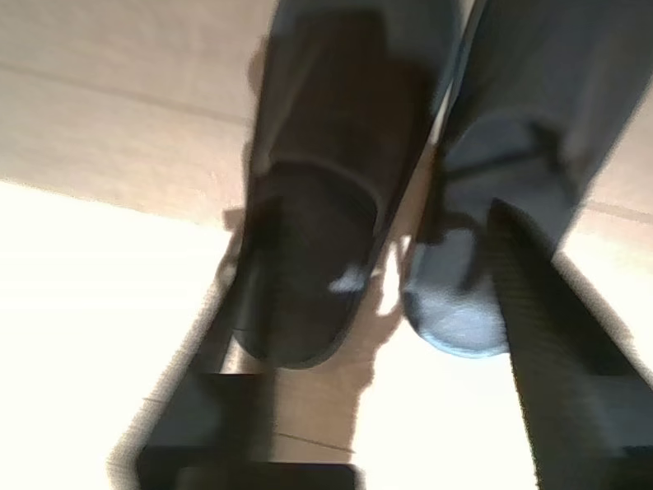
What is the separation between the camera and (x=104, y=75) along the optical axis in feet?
1.072

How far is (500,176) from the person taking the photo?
0.296 m

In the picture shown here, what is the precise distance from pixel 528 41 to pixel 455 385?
0.208 metres

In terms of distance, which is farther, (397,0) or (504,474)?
(504,474)

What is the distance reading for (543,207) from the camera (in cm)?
30.0

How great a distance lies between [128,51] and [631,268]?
332 mm

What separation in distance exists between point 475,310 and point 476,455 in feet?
0.352

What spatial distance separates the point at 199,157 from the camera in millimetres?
330

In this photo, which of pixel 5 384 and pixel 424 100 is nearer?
pixel 424 100

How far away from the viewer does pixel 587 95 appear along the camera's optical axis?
0.275m

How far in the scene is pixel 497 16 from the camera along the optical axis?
283 millimetres

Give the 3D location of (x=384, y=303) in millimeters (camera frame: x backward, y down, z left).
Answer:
(-335, 36, -37)

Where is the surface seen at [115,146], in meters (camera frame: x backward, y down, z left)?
(-0.334, -0.061, 0.130)

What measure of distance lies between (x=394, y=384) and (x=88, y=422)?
20.7 centimetres

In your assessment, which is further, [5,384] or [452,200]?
[5,384]

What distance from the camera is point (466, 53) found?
297mm

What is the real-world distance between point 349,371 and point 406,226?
10.0cm

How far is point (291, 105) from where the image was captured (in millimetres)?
303

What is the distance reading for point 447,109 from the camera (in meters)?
0.307

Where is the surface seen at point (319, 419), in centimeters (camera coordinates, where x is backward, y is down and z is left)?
(-35.1, 11.4, 0.4)
